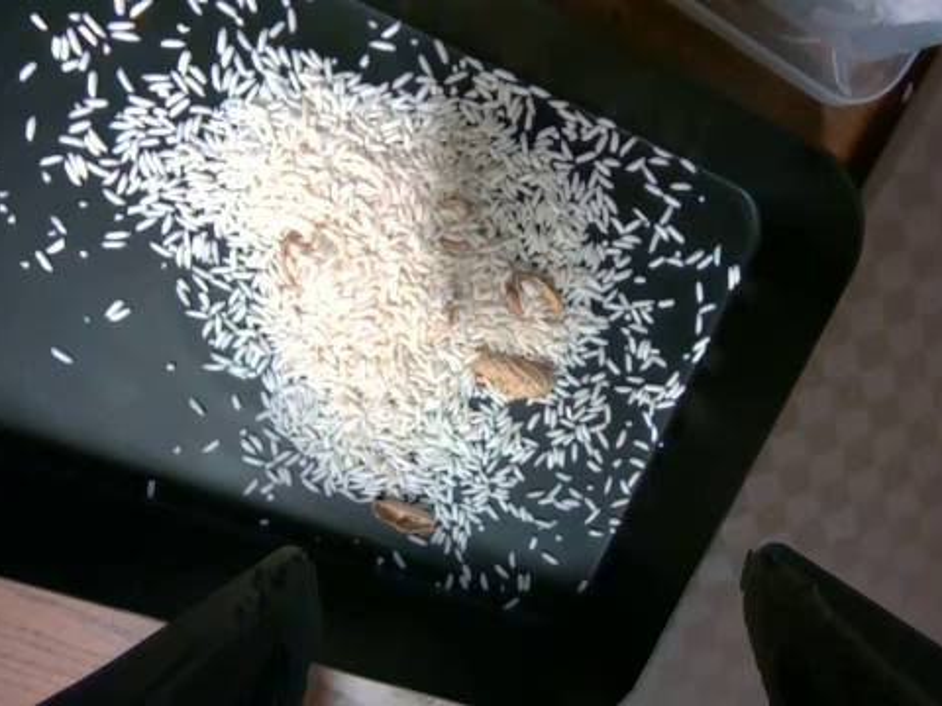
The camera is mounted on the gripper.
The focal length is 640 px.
### Please report the left/right offset of the black tray at <32, 520> from the gripper. (in centimetres) Number only. Count right as positive.
-14.1

### Report the distance the black tray at <32, 520> lies ahead of the fingertips along the gripper's heading. (in centimetres) Number only.
6.9

